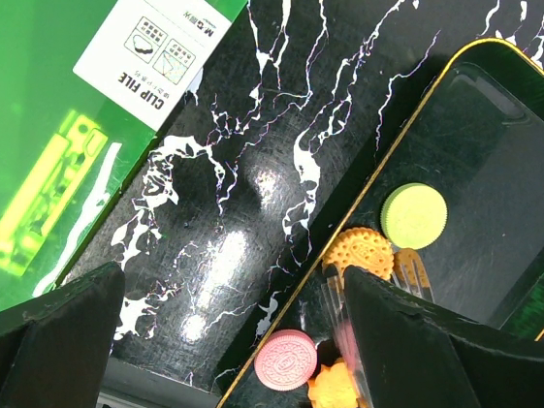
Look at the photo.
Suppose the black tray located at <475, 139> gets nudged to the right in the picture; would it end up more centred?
no
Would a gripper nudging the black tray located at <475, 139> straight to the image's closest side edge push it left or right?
right
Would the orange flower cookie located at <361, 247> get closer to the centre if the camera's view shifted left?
no
